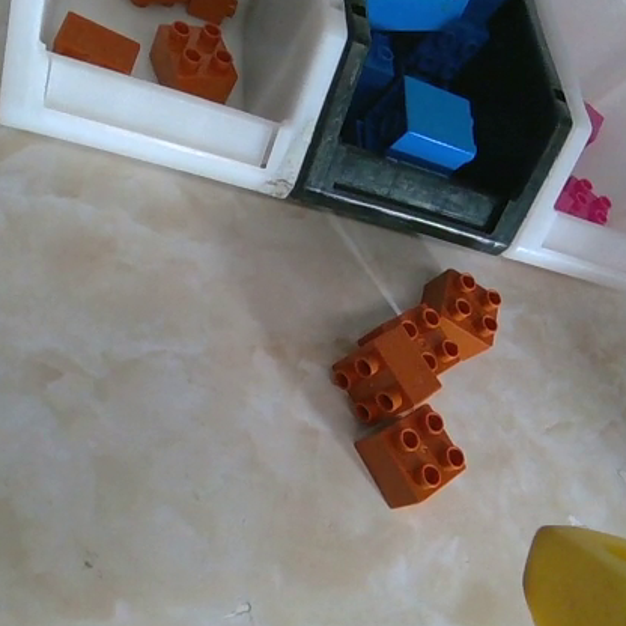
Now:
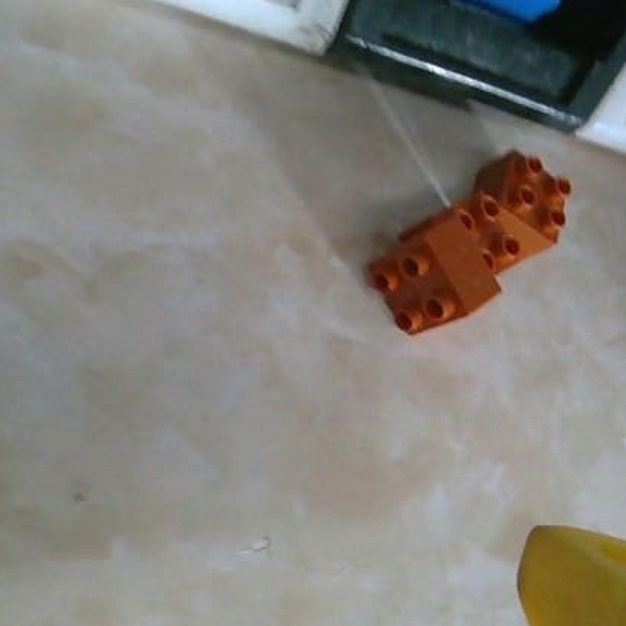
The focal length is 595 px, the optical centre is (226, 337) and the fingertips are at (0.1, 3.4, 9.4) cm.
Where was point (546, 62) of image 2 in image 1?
[470, 201]
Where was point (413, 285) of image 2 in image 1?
[367, 382]
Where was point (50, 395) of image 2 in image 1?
[66, 477]
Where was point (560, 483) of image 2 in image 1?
[512, 556]
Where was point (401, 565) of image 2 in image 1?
out of view
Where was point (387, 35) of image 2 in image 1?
[338, 185]
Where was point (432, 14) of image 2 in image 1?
[373, 168]
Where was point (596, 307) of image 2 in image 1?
[536, 399]
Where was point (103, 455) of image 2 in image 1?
[108, 529]
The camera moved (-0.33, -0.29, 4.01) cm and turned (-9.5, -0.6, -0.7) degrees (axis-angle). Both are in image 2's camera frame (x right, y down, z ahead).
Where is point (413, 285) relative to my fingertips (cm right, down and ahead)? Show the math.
Match in image 1: (367, 382)
Lens distortion: small
Corrected for the turn = (367, 382) rotated by (9.5, 0.6, 0.7) degrees = (374, 285)
Shift in x = 374 - 413 = -39 px
Pixels from centre = 374 - 226 = 148 px
Depth = (focal length * move right - pixels from centre * move ahead) / shift = (595 * (-0.33) - 148 * 4.01) / (-39) = (-196.35 - 593.48) / (-39) = -789.83 / (-39) = 20.3 cm
Right of the camera = (x - centre x) * depth / focal length = (413 - 226) * 20.3 / 595 = 6.4 cm
Down from the camera = (y - centre y) * depth / focal length = (285 - 337) * 20.3 / 595 = -1.8 cm
From the fingertips = (right, down, depth) - fingertips = (6.4, -1.8, 20.3) - (0.1, 3.4, 9.4) = (6.3, -5.2, 10.9) cm
Between the fingers? no
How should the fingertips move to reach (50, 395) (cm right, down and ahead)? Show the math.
Match in image 1: (66, 477)
Lens distortion: small
Corrected for the turn = (66, 477) rotated by (9.5, 0.6, 0.7) degrees = (75, 374)
Shift in x = 75 - 50 = 25 px
Pixels from centre = 75 - 226 = -151 px
Depth = (focal length * move right - pixels from centre * move ahead) / shift = (595 * (-0.33) - (-151) * 4.01) / 25 = (-196.35 - (-605.51)) / 25 = 409.16 / 25 = 16.4 cm
Right of the camera = (x - centre x) * depth / focal length = (50 - 226) * 16.4 / 595 = -4.9 cm
Down from the camera = (y - centre y) * depth / focal length = (395 - 337) * 16.4 / 595 = 1.6 cm
From the fingertips = (right, down, depth) - fingertips = (-4.9, 1.6, 16.4) - (0.1, 3.4, 9.4) = (-5.0, -1.8, 7.0) cm
Between the fingers? no
